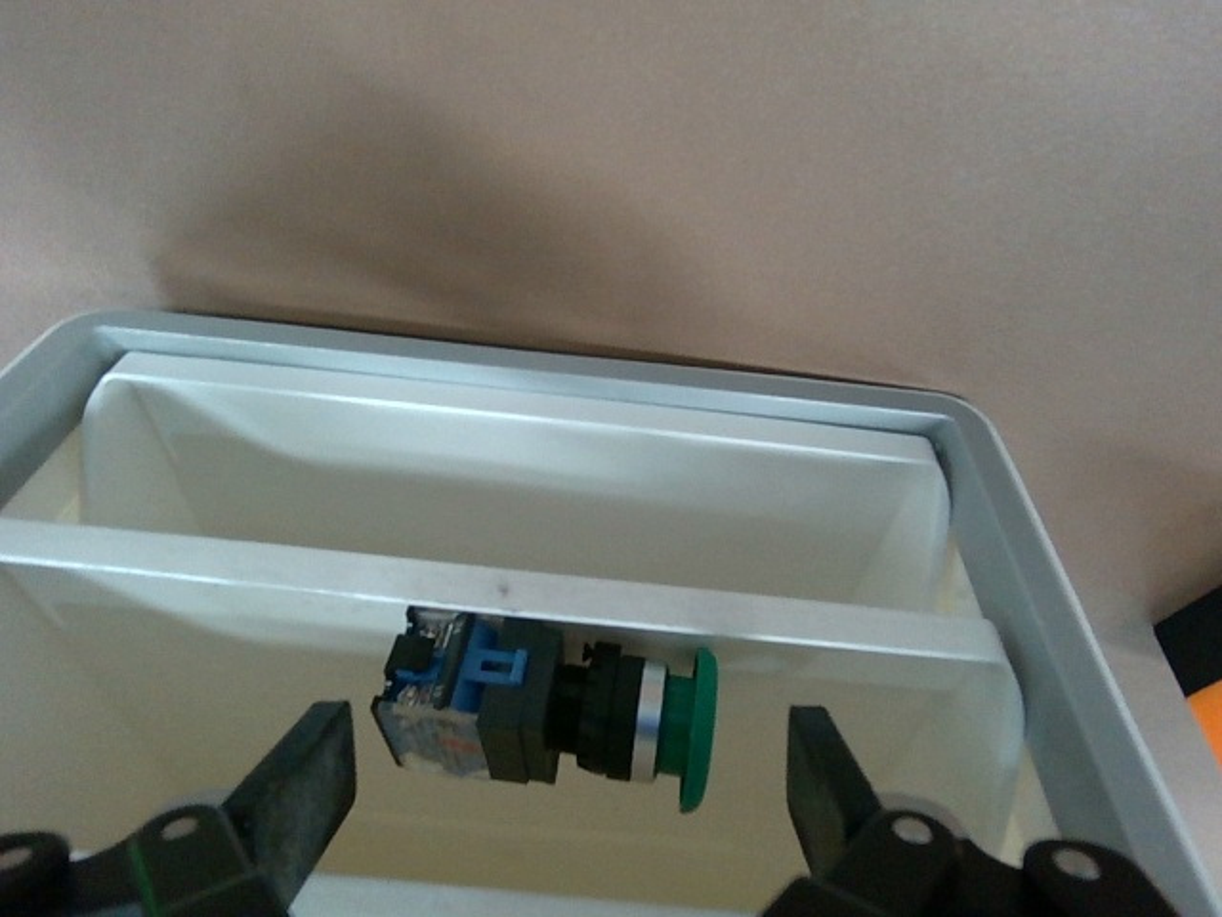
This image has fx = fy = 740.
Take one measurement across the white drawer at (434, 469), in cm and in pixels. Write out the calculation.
True size ≈ 25.4 cm
Endpoints: (79, 433), (947, 523)
Size in the image = √((947 - 79)² + (523 - 433)²) = 873 px
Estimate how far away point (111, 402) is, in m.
0.218
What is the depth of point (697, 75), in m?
0.176
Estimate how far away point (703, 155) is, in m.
0.189
